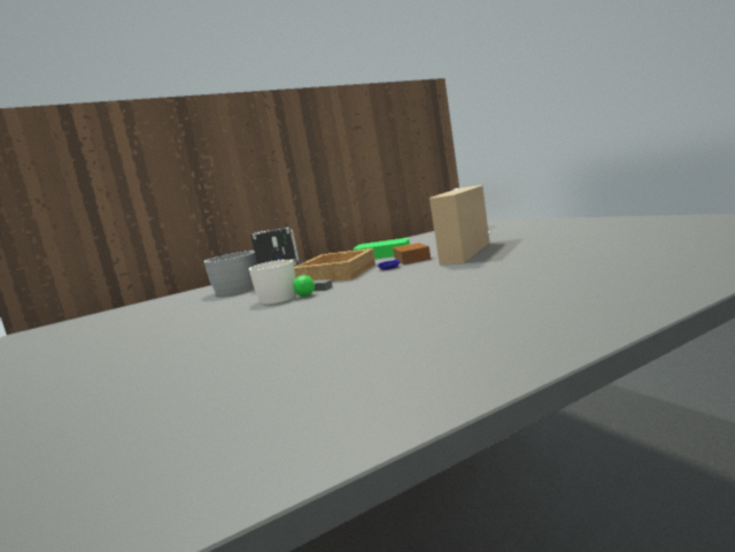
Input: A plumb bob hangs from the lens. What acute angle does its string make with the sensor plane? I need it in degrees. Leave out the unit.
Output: 11
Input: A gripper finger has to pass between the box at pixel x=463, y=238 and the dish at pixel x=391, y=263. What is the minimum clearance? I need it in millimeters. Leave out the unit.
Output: 97
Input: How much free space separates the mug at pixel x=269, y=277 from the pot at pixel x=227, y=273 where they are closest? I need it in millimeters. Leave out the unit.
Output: 112
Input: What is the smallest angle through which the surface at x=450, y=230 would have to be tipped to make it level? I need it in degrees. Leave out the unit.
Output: 90
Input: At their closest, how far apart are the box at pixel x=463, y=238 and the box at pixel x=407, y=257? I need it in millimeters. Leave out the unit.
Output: 45
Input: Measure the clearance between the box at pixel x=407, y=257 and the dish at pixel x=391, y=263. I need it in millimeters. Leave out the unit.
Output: 9
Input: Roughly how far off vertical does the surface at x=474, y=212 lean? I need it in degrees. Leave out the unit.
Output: 0
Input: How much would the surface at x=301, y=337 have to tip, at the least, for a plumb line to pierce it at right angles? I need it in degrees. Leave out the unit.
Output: 0
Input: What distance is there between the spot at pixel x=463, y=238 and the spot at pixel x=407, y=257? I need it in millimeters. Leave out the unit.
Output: 150
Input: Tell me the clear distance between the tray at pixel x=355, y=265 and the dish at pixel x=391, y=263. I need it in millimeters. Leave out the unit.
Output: 32
